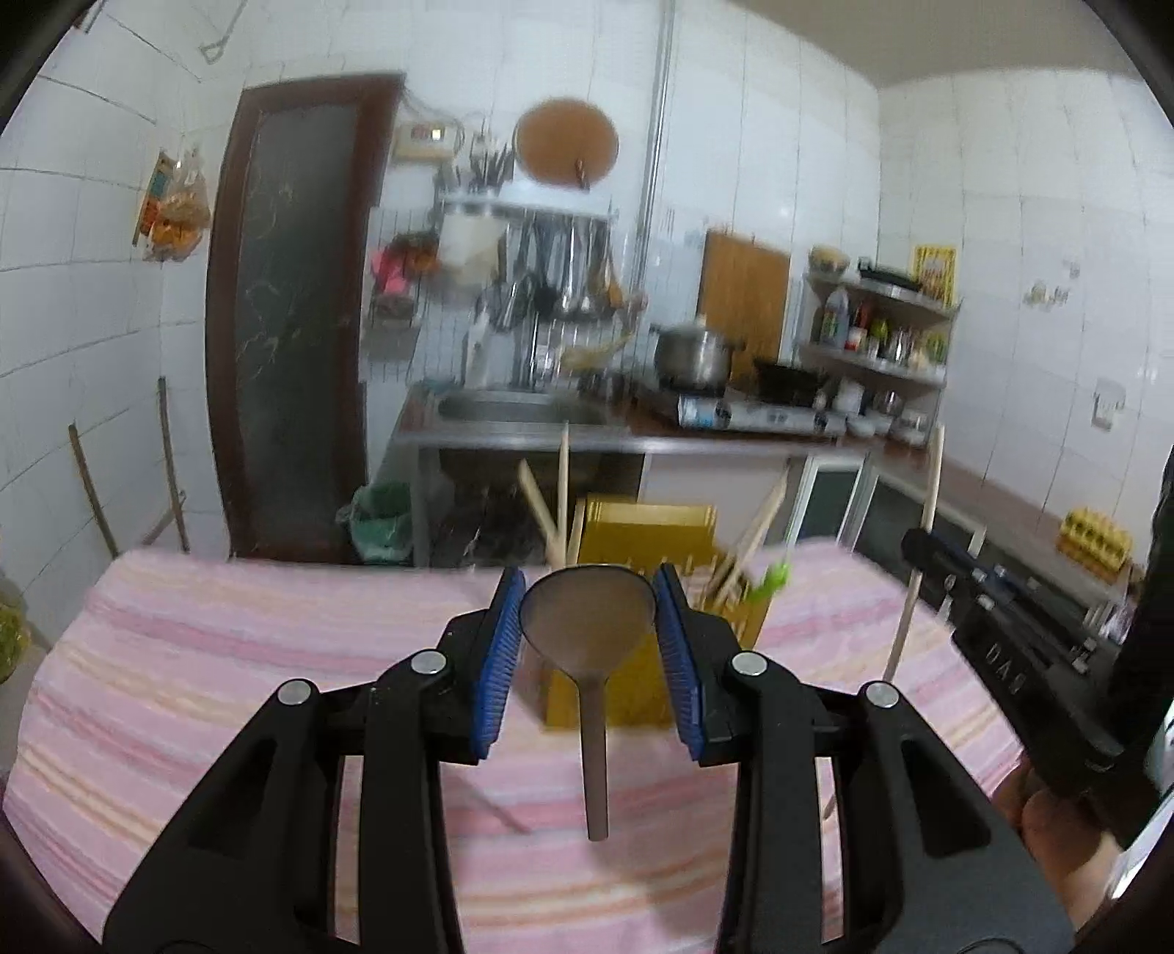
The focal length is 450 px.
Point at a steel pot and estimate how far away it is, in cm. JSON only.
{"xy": [695, 356], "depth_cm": 128.0}
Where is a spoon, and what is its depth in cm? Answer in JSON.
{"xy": [585, 617], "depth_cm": 11.9}
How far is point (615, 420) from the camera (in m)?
1.258
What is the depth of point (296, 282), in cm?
121.2
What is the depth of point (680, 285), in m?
1.596
